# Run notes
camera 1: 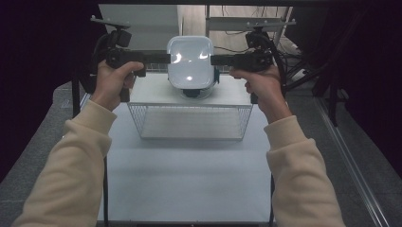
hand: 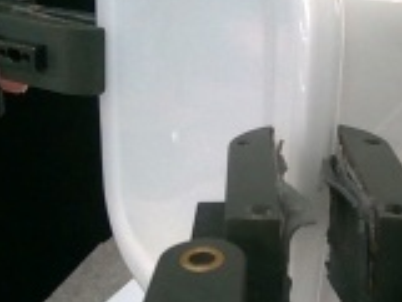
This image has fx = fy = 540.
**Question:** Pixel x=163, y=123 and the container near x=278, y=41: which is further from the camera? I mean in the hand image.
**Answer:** Pixel x=163, y=123.

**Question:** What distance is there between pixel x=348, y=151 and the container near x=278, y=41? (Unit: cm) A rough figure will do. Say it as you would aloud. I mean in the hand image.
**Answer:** Three centimetres.

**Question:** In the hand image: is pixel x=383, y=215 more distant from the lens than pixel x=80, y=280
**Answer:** No.

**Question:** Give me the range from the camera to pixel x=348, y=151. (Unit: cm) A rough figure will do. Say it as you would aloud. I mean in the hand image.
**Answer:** Nine centimetres.

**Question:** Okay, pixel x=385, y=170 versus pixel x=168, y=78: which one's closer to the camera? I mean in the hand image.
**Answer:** Pixel x=385, y=170.

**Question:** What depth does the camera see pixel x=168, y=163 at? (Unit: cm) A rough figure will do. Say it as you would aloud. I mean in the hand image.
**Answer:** Nineteen centimetres.

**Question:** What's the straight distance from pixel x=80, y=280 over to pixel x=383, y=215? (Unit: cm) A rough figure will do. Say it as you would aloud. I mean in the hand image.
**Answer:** One hundred sixty-three centimetres.

